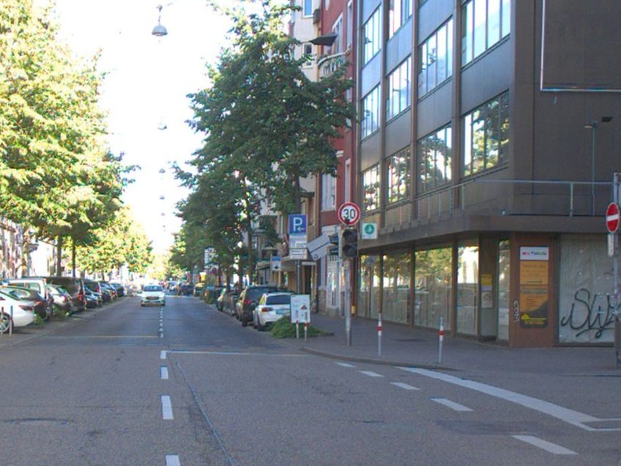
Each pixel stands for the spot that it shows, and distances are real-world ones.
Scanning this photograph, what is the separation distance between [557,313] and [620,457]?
62.2ft

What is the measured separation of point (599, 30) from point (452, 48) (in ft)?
24.7

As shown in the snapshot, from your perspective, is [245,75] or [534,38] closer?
[534,38]

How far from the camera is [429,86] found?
4051 cm

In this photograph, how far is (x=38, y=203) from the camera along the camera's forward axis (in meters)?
44.7

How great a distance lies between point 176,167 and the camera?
208ft

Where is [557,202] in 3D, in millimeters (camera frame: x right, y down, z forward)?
(6051, -712, 30145)

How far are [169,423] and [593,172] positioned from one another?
19.6 m

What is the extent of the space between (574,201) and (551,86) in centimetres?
278

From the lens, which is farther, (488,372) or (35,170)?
(35,170)

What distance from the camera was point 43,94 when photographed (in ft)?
139

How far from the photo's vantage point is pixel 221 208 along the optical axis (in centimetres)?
6294

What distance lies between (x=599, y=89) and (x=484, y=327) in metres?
7.01

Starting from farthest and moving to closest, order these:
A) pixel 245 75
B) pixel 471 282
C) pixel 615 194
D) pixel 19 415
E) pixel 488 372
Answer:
pixel 245 75 → pixel 471 282 → pixel 615 194 → pixel 488 372 → pixel 19 415

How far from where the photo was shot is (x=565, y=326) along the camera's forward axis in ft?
99.5

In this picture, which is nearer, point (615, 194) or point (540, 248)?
point (615, 194)

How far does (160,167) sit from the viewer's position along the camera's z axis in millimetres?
64496

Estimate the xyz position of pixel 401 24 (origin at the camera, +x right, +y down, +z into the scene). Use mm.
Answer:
(3368, -7419, 45505)

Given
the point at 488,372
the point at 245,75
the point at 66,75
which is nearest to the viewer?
the point at 488,372

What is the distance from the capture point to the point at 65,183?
45.2 meters

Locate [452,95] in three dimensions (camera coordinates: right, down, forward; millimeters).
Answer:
(4235, -3908, 36569)

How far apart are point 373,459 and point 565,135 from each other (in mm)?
20844

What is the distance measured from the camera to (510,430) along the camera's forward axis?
13.3 meters
